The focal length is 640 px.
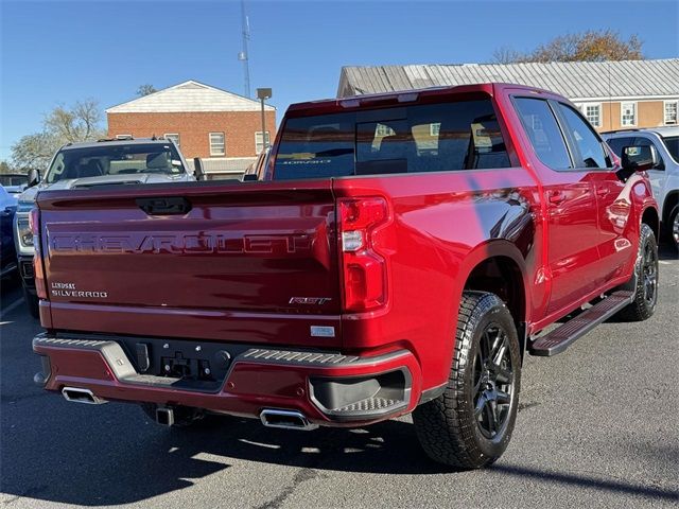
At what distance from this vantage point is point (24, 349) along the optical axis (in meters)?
6.58

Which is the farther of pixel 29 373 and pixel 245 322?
pixel 29 373

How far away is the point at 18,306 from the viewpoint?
29.6 feet

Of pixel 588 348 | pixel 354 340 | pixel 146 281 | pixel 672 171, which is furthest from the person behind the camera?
pixel 672 171

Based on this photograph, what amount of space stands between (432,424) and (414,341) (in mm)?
564

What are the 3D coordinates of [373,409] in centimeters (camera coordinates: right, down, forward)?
(14, 65, 266)

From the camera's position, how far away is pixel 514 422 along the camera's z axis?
361cm

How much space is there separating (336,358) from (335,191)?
2.24ft

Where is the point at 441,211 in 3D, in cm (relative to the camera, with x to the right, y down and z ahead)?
(47, -20, 297)

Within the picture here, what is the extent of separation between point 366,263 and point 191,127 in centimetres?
4281

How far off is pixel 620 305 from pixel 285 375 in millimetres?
3594

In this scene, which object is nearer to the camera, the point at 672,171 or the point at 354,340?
the point at 354,340

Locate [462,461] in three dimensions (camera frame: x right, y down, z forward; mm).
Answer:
(621, 1051, 3248)

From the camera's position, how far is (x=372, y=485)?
332 cm

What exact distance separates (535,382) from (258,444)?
212 centimetres

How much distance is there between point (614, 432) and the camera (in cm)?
379

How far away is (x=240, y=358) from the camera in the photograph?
2779 millimetres

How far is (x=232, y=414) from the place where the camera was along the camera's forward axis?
113 inches

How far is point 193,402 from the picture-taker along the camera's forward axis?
2908 mm

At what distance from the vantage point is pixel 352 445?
3848 millimetres

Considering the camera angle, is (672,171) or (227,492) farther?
(672,171)

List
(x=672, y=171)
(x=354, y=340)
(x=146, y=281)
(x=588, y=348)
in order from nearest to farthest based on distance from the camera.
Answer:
1. (x=354, y=340)
2. (x=146, y=281)
3. (x=588, y=348)
4. (x=672, y=171)

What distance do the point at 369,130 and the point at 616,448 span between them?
2.57 meters
